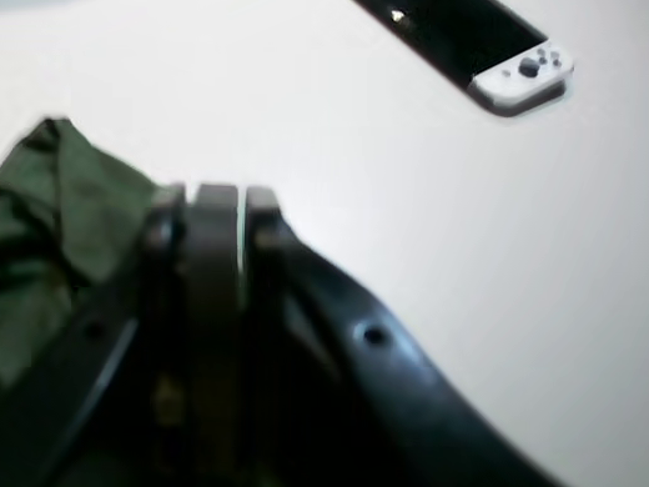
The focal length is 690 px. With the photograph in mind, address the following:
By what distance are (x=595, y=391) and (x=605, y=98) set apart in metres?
0.27

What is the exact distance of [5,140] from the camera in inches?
15.41

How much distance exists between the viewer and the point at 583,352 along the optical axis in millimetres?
408

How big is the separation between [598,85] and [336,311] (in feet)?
1.80

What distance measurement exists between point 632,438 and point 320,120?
26.9cm

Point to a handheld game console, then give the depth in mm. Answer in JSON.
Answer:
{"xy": [441, 14], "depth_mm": 562}

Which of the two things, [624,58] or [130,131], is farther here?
[624,58]

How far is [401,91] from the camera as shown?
20.41 inches

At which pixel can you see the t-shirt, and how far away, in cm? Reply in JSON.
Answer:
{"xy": [31, 220], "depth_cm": 32.9}

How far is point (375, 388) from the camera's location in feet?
0.24

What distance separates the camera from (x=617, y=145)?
0.53 metres

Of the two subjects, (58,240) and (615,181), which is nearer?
(58,240)

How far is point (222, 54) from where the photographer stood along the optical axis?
1.641 feet

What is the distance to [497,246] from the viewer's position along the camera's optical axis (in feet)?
1.45

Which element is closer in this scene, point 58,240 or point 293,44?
point 58,240

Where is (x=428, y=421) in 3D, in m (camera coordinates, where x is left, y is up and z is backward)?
(-0.010, -0.018, -0.069)

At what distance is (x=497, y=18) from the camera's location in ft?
1.88

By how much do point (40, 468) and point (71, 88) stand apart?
1.376ft

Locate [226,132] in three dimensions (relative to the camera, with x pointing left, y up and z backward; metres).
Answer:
(0.066, 0.073, -0.450)
